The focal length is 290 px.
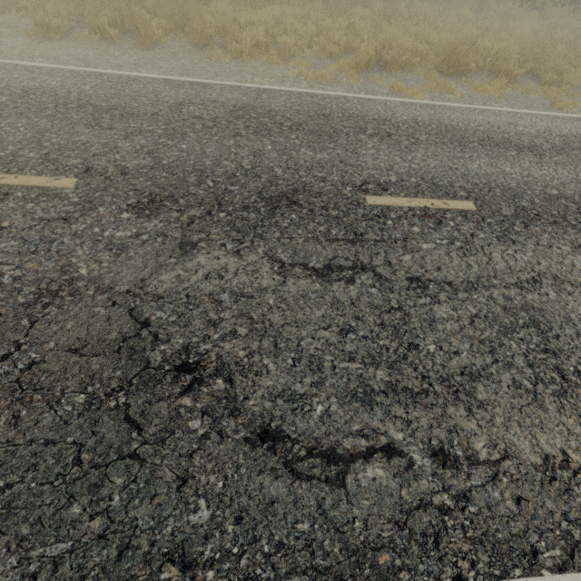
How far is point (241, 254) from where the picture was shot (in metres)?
3.00

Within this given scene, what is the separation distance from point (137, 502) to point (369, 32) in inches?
459

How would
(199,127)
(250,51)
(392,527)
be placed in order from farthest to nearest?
(250,51) → (199,127) → (392,527)

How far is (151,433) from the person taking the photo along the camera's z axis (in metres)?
2.03

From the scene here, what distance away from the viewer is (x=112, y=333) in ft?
7.86

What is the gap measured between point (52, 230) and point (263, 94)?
4.44 meters

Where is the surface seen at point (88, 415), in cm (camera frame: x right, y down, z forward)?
(-143, 88, 205)

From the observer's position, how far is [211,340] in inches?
96.3

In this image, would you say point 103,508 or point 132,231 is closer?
point 103,508

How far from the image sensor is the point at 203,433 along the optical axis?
6.79 feet

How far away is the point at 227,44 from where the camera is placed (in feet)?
23.2

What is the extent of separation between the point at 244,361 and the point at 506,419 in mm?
2163

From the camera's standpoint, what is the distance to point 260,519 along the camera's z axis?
1.85 meters

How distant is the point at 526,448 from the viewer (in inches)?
88.2

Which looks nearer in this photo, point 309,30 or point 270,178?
point 270,178

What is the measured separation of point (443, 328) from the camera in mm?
2754

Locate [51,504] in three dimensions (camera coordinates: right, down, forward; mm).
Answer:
(-1465, 1309, 1779)

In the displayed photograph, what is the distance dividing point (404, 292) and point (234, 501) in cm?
228

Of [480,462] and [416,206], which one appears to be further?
[416,206]

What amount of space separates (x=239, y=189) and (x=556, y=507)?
4063 mm

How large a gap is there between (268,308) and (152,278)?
44.1 inches

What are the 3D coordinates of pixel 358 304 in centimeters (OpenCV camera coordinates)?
(65, 14, 280)

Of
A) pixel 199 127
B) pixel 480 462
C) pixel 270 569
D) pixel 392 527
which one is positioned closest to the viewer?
pixel 270 569
